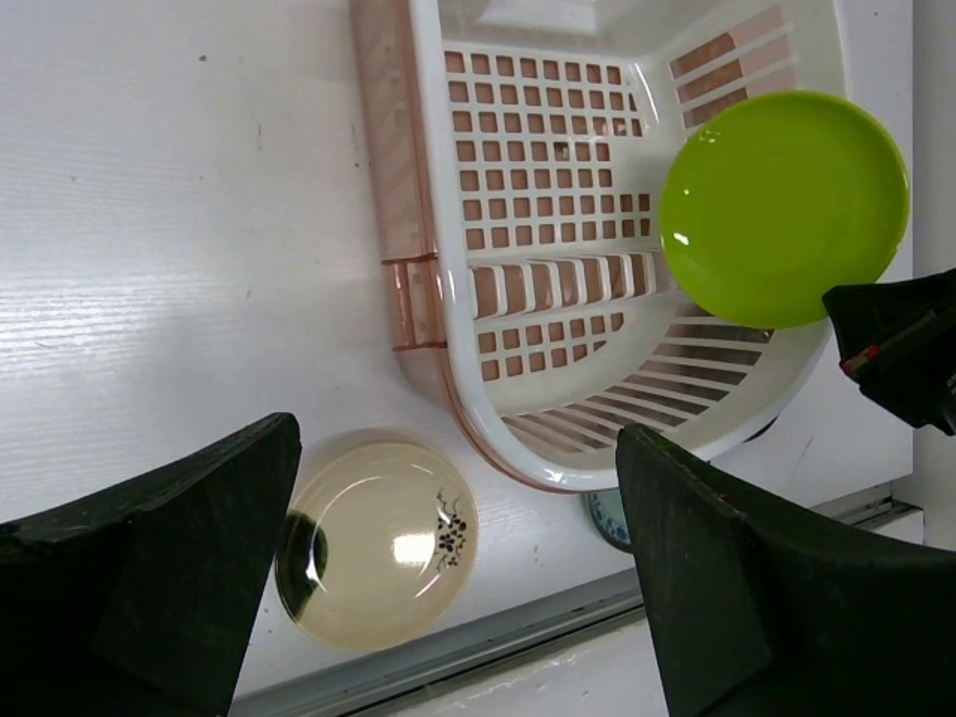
the dish rack at [529, 123] lateral position vs fingertips - Right: 4.4 cm
the tan plate at [380, 534] sideways correction - Left: 6.7 cm
distance from fingertips to the lime-green plate at [784, 202] - 34.8 cm
